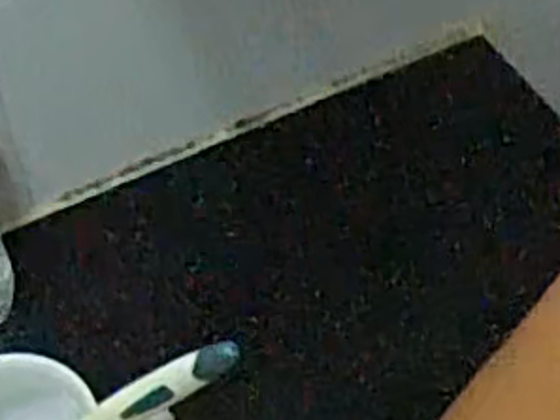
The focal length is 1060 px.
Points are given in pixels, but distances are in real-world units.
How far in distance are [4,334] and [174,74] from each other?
0.17m

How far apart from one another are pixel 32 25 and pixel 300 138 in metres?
0.20

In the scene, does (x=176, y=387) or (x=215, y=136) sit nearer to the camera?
(x=176, y=387)

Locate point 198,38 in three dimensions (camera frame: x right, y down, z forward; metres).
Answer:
(-0.044, -0.092, 0.573)

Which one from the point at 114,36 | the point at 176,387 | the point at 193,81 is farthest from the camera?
the point at 193,81

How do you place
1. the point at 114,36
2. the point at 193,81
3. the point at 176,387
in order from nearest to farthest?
the point at 176,387, the point at 114,36, the point at 193,81

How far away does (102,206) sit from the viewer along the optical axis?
0.60 m

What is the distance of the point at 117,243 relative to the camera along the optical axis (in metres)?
0.59

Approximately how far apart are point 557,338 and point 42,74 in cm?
28.7

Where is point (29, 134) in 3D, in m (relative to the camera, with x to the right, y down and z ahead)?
(-0.130, -0.039, 0.548)

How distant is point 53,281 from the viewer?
57.1 centimetres

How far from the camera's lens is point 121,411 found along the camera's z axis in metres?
0.40

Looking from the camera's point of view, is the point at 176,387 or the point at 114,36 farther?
the point at 114,36

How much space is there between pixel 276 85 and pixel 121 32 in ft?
0.38

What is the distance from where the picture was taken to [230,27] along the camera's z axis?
0.58 meters

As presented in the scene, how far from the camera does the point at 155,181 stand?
61.5 centimetres

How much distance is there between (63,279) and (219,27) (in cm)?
16.1

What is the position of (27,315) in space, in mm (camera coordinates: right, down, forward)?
(-133, 56, 553)

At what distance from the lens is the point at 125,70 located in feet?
1.84

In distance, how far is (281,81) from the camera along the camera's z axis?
625 mm

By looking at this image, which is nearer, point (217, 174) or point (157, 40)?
point (157, 40)

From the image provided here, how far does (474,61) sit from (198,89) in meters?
0.18

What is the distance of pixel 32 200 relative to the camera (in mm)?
573
